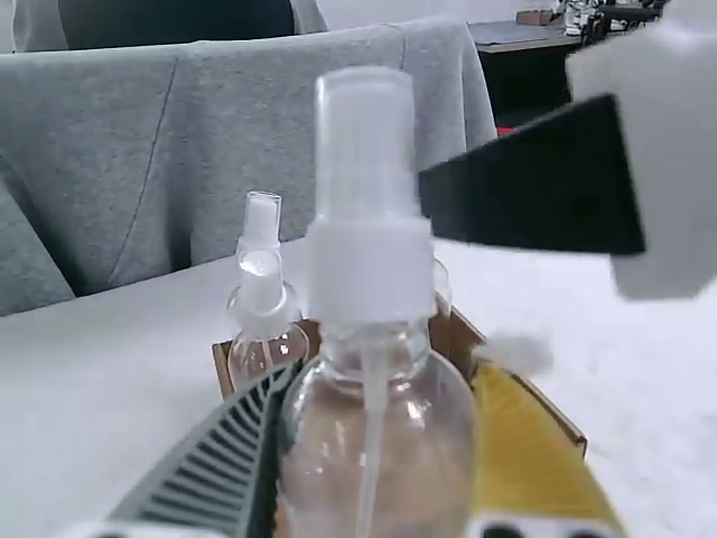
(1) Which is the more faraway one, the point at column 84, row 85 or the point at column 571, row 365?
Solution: point at column 84, row 85
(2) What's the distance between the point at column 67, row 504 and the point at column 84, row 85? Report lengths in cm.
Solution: 27.8
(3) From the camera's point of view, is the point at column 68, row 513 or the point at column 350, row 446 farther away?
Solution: point at column 68, row 513
